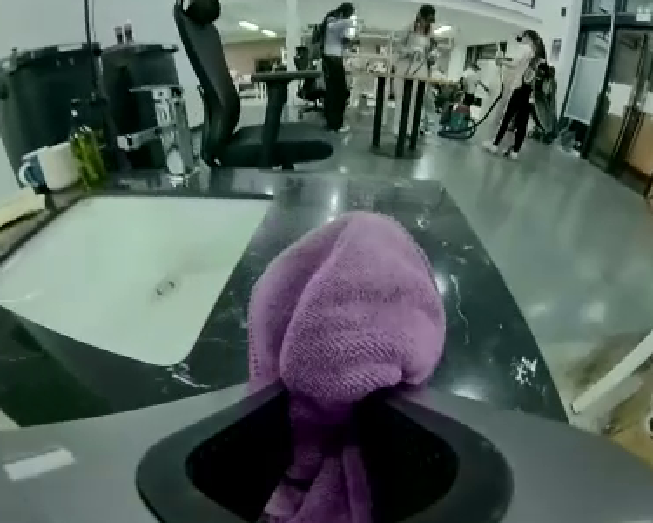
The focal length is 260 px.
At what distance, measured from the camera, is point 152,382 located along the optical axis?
0.16 metres

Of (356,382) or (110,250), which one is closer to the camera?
(356,382)

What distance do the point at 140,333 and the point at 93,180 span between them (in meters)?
0.49

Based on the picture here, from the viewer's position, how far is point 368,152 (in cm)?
248.3

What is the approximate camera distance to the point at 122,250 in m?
0.29

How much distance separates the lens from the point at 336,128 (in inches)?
119.16

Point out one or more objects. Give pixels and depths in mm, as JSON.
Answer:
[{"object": "cloth", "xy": [349, 307], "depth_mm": 95}, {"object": "sink", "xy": [115, 272], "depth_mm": 255}]

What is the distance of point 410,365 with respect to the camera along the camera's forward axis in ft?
0.31

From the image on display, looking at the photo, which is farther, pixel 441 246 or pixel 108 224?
pixel 108 224

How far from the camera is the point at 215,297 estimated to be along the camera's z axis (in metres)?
0.23

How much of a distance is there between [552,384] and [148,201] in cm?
58.3

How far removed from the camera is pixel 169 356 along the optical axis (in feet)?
0.59

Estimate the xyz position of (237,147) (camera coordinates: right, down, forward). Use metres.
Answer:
(-0.348, -0.444, 0.949)

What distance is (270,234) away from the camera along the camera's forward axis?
0.32 meters

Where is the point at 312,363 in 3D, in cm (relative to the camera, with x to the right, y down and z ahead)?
(-0.5, 3.6, 9.1)

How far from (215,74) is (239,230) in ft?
3.00

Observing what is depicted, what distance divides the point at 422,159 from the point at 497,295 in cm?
258.8
